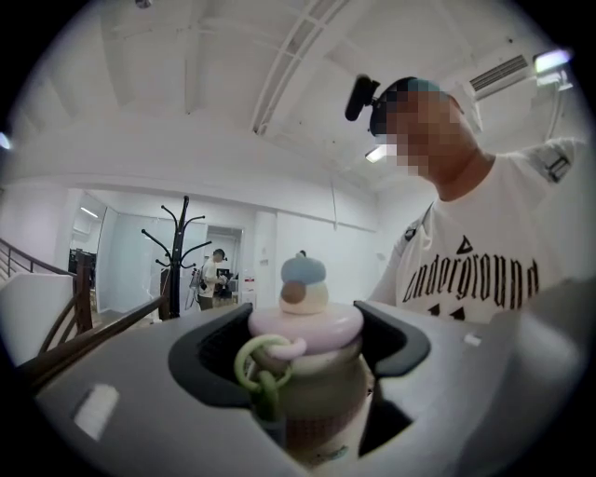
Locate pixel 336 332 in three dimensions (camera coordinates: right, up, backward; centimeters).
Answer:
(1.9, -5.0, -6.5)

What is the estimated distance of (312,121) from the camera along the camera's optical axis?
1.821m

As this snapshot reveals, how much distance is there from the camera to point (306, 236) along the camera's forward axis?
6.812ft

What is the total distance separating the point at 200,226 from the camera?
3.017 m

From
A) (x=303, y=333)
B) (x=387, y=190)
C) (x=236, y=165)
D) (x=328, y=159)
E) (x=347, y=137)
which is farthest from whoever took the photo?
(x=387, y=190)

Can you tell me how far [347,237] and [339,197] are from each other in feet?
2.511

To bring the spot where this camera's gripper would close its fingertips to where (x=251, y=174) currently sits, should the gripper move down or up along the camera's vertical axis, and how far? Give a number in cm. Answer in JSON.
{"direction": "up", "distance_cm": 92.0}

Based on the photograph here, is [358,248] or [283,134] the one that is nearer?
[283,134]

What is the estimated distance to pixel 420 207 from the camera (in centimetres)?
217.2

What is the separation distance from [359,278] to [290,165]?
2.388m

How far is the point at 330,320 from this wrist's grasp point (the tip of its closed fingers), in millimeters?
41

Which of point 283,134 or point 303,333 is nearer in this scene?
point 303,333

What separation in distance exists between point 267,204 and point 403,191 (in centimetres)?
277.3

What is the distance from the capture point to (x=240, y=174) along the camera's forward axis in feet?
5.573

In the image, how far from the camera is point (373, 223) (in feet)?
9.625

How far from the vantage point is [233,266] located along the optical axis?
493.1 centimetres

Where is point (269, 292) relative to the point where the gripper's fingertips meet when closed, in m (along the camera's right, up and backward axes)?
(-0.449, -0.725, -1.785)

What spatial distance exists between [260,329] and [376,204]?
145.21 inches

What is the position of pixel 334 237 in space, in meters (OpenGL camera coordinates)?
(0.584, 0.007, -2.346)

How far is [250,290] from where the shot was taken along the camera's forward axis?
8.838 feet

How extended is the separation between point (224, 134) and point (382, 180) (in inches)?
123.24

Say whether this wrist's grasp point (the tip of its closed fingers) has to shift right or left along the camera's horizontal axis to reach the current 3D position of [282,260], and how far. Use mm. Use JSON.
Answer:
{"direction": "left", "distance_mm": 245}

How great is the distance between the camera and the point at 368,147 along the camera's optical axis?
2.064 meters

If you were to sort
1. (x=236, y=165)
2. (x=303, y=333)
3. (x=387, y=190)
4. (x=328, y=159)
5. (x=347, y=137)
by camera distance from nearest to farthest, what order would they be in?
1. (x=303, y=333)
2. (x=236, y=165)
3. (x=347, y=137)
4. (x=328, y=159)
5. (x=387, y=190)

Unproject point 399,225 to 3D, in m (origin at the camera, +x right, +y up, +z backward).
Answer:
(2.060, 0.244, -2.577)

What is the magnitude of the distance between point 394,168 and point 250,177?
2.708m
